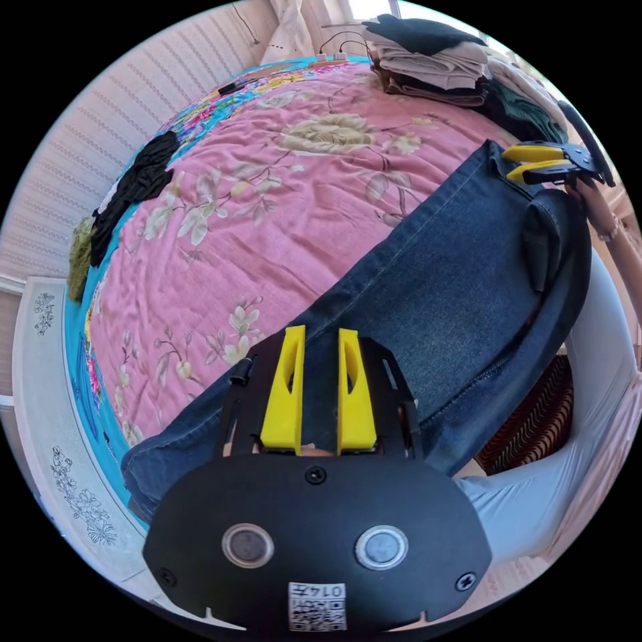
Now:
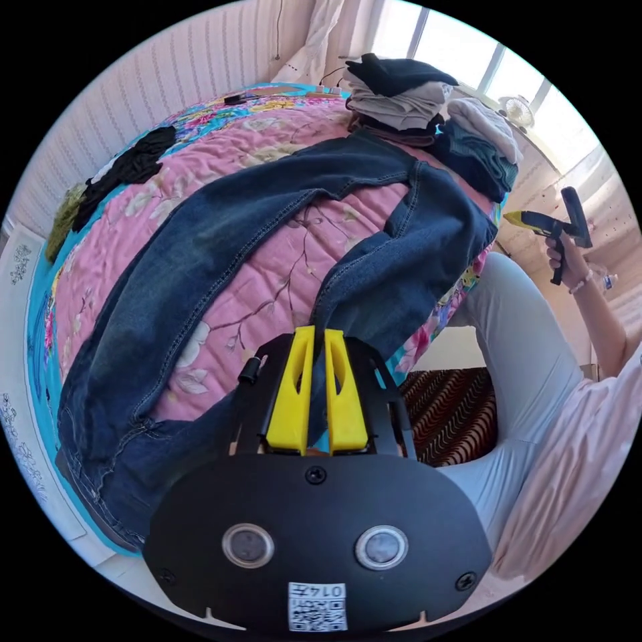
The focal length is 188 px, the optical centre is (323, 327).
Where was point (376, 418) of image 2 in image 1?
on the gripper
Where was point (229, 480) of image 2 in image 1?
on the gripper
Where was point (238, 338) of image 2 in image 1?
hidden
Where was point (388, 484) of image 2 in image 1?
on the gripper
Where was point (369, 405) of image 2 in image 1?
on the gripper
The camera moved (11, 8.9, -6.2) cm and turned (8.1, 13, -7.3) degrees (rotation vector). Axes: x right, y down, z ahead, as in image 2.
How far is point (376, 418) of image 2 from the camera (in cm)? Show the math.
Match in image 1: it moves with the camera, so can't triangulate
Depth by eye ≈ 6.9 cm
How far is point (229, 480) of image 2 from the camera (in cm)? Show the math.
Match in image 1: it moves with the camera, so can't triangulate
Depth by eye ≈ 4.2 cm
